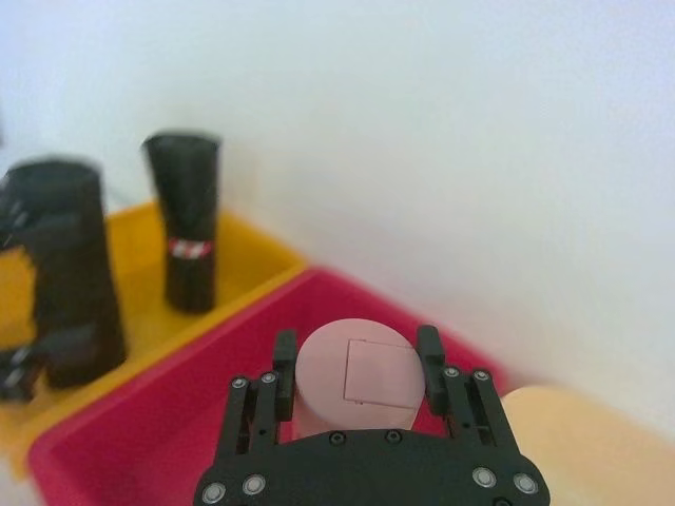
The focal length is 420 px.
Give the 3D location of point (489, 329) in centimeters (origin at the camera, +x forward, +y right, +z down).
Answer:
(30.6, 11.1, 5.7)

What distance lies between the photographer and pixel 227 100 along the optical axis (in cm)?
38.4

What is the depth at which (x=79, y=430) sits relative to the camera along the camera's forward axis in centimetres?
21.8

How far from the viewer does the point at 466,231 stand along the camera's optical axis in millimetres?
292

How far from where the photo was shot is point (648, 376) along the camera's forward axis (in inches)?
9.95

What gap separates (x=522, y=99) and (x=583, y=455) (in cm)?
23.3

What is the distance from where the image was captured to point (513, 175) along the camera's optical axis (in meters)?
0.26

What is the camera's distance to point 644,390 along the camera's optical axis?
10.07 inches

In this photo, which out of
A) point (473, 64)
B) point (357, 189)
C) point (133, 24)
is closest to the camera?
point (473, 64)

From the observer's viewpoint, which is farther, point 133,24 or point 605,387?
point 133,24

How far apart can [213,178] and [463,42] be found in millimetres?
207

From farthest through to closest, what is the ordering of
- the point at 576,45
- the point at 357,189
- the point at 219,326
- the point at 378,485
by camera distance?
1. the point at 357,189
2. the point at 219,326
3. the point at 576,45
4. the point at 378,485

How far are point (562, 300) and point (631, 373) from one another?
5.9cm

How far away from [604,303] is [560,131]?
109 millimetres

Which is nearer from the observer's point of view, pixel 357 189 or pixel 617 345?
pixel 617 345

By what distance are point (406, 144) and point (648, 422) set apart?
9.46 inches

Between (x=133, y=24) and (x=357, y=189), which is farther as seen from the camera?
(x=133, y=24)

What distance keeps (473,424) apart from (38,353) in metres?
0.19

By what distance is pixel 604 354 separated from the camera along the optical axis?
0.26m

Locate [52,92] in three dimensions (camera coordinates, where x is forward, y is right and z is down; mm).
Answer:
(558, -391, -219)

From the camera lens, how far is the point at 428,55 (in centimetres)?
26.7

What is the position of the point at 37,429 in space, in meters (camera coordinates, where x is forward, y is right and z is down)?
(0.212, -0.156, 0.092)

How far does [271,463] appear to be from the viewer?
10.3 centimetres
